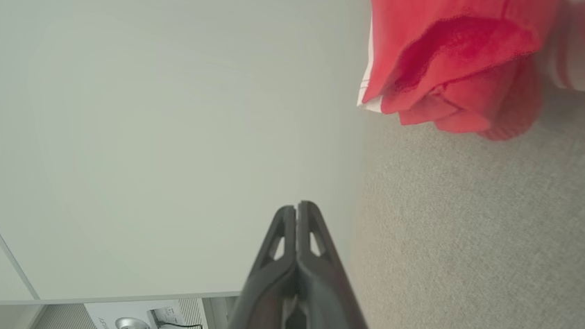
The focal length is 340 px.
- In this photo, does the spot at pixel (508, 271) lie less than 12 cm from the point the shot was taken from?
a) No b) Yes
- a
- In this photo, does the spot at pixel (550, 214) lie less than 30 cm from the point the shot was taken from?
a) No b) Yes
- b
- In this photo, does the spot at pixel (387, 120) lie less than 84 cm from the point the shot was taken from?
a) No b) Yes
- b
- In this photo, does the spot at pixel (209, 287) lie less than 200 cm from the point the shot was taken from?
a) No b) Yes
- b
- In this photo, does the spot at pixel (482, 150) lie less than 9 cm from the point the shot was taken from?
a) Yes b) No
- b
